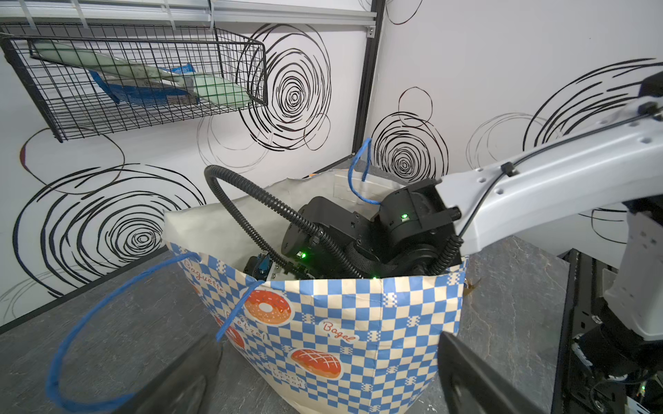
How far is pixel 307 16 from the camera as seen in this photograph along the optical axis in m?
0.543

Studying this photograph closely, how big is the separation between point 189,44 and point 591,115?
83.2 cm

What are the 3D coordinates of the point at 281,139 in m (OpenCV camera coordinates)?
(-0.144, -0.200, 0.695)

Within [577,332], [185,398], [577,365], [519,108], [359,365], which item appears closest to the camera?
[185,398]

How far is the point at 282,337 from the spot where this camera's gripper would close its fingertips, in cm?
13.9

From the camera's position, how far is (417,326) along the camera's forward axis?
0.618 feet

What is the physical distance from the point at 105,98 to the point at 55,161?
0.473 feet

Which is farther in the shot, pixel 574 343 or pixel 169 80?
pixel 574 343

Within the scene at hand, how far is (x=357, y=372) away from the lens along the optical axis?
0.212 meters

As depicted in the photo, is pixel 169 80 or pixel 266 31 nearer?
pixel 169 80

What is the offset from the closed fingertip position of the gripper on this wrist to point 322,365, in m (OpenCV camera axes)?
(-0.005, 0.084, 0.123)

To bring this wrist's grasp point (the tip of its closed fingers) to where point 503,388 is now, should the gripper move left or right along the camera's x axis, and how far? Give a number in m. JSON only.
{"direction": "right", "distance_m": 0.048}

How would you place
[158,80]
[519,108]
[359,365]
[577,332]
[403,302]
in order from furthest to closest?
[519,108]
[577,332]
[158,80]
[359,365]
[403,302]

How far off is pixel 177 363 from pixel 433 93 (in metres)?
0.826

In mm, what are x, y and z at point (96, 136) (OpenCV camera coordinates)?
(-405, -122, 401)

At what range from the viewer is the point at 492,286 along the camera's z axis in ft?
1.690

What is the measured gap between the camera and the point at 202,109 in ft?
1.215

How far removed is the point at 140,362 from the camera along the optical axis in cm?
36.7

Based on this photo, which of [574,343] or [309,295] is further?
[574,343]

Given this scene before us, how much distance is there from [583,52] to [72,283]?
3.707ft

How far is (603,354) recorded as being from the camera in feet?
1.228

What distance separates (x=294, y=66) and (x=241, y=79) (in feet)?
0.533

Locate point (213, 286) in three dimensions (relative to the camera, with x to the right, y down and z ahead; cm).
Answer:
(-11.5, 7.0, 22.8)

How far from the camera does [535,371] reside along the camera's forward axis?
0.396 meters

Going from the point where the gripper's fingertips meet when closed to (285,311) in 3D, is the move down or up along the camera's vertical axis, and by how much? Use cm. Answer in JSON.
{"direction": "down", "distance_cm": 2.8}

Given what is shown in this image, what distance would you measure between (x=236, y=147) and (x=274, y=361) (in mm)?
504

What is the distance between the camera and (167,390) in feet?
0.214
